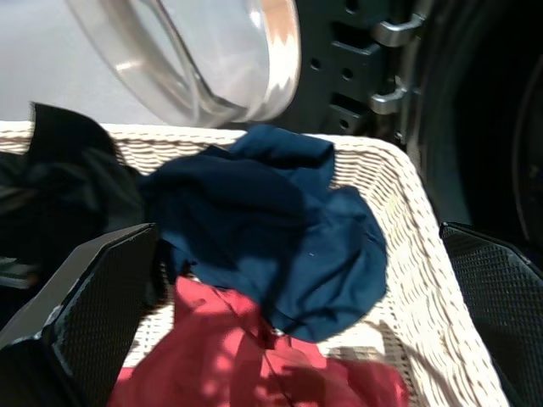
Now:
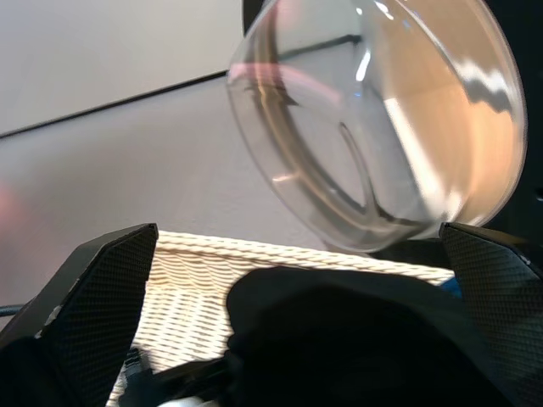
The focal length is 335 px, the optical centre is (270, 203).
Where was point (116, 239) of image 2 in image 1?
on the gripper
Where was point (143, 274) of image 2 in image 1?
on the gripper
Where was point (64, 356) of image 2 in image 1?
on the gripper
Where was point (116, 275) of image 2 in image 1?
on the gripper
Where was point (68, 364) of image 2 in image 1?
on the gripper
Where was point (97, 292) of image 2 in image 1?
on the gripper
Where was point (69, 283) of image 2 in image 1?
on the gripper
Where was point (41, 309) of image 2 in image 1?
on the gripper
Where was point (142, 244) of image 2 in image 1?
on the gripper
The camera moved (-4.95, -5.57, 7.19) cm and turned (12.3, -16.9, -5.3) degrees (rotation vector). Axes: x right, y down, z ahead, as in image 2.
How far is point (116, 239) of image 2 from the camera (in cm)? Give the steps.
Match in image 1: it moves with the camera, so can't triangulate
Depth ≈ 8.3 cm
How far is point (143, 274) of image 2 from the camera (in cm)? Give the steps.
Match in image 1: it moves with the camera, so can't triangulate
Depth ≈ 9.4 cm
